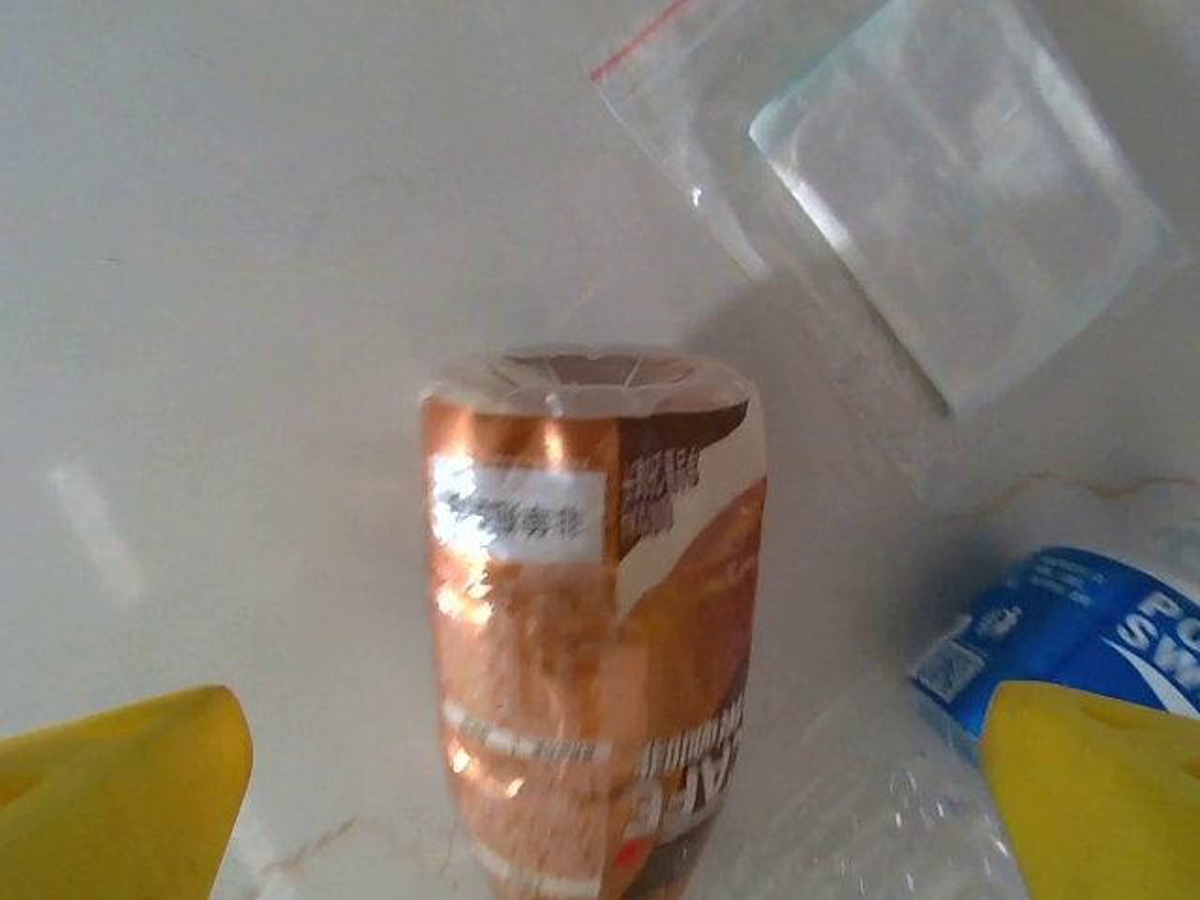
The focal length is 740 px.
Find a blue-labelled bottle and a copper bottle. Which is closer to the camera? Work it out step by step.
Blue-labelled bottle: pixel (1071, 619), depth: about 14.5 cm
Copper bottle: pixel (597, 619), depth: about 10.6 cm
Depths: 10.6 < 14.5
Closer: copper bottle
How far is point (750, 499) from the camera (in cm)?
11.7
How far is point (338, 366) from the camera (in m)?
0.15
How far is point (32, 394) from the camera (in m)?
0.14
